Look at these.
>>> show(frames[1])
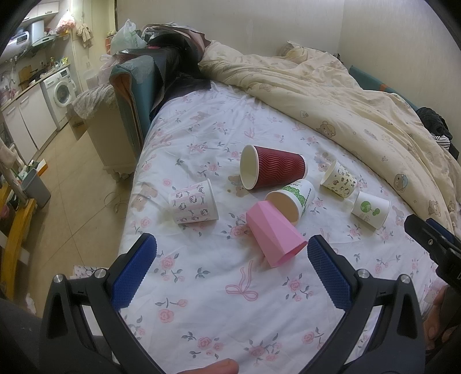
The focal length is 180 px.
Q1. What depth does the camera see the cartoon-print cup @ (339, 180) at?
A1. Approx. 34 centimetres

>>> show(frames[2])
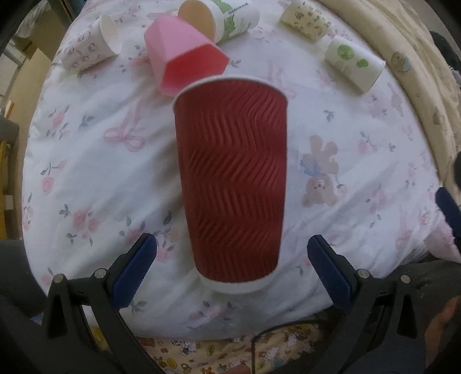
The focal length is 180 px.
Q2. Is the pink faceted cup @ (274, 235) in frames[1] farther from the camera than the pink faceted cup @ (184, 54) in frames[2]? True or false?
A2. True

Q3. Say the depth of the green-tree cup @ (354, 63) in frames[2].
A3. Approx. 15 centimetres

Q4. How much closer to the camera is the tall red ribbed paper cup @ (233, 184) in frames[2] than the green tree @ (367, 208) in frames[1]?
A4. 19 centimetres

